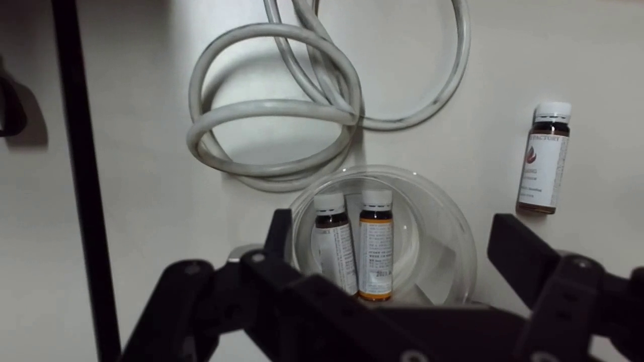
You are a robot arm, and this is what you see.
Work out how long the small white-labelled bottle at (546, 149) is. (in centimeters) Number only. 7.8
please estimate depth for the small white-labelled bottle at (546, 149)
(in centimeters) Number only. 25.7
